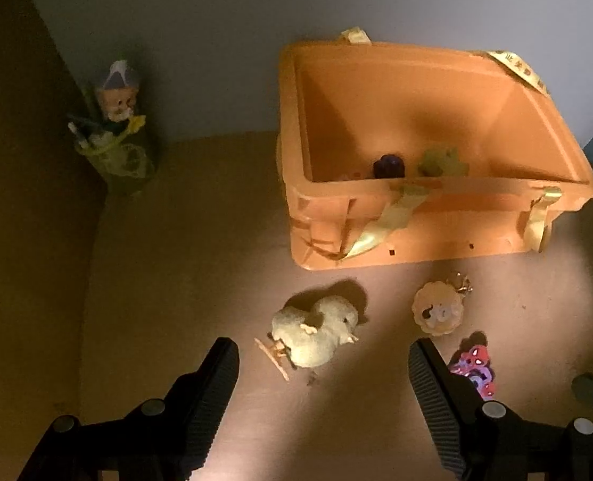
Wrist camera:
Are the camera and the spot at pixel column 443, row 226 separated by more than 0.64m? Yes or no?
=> No.
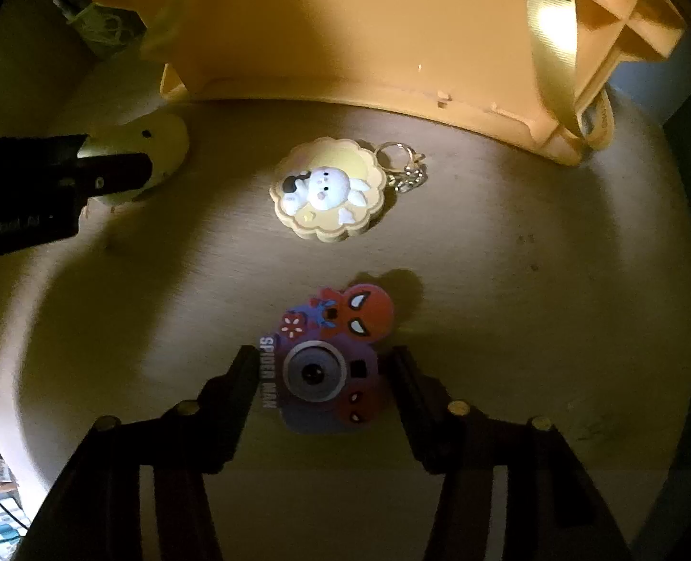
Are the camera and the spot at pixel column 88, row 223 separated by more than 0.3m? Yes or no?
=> No.
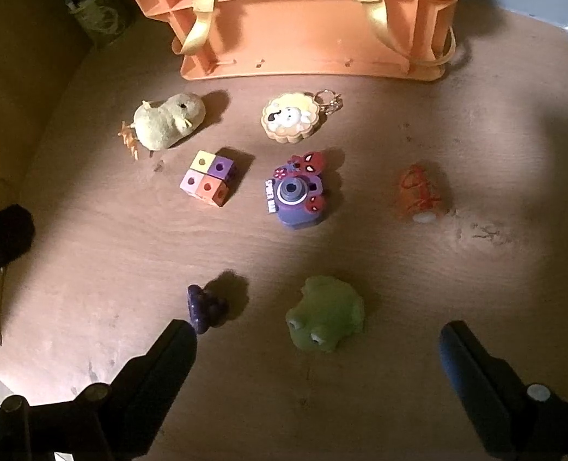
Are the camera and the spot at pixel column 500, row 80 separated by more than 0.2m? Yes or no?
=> Yes.
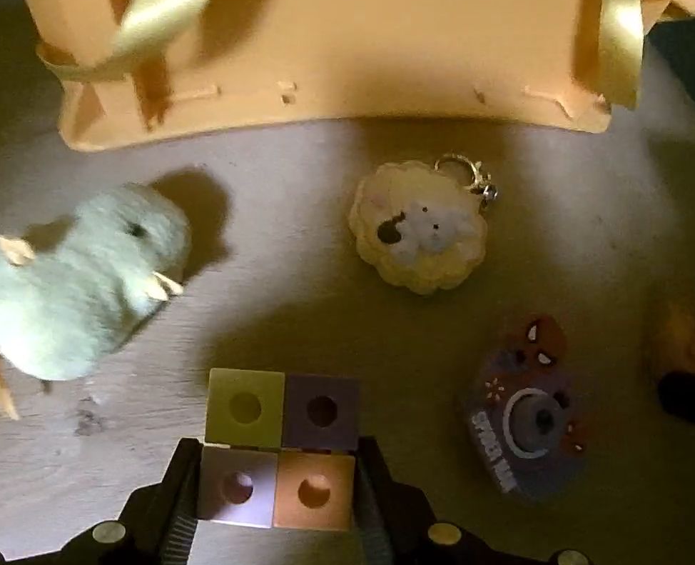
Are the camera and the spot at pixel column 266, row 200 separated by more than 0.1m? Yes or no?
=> Yes.
